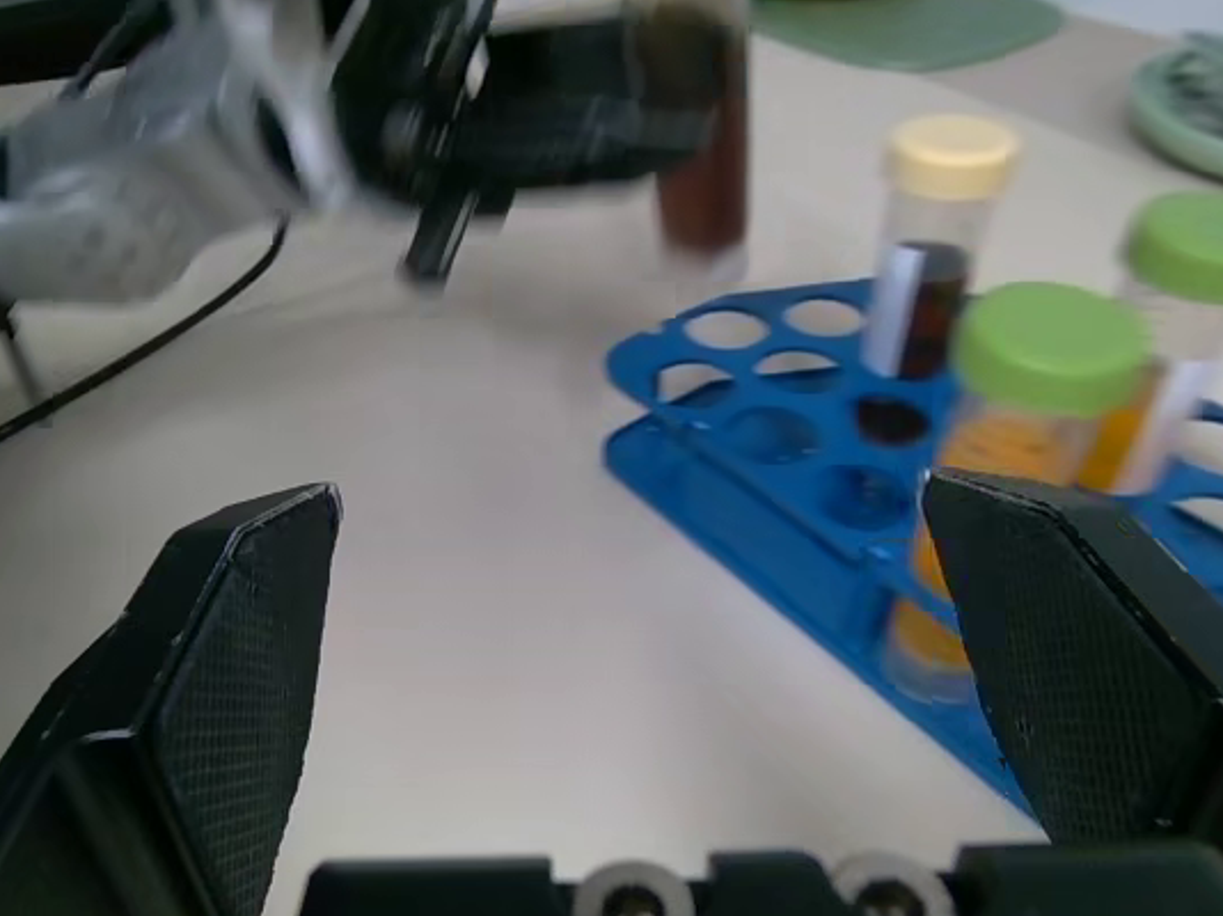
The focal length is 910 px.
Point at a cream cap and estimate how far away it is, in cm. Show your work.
Position in the image: (944, 156)
Opposite edges: (889, 158), (1015, 158)
Size in pixels = 1015 - 889 = 126 px
True size ≈ 3.2 cm
Depth = focal length × true size / size in pixels = 910 × 3.2 / 126 = 23.1 cm
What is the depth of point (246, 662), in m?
0.07
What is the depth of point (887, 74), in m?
0.60
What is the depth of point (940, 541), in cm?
10.2
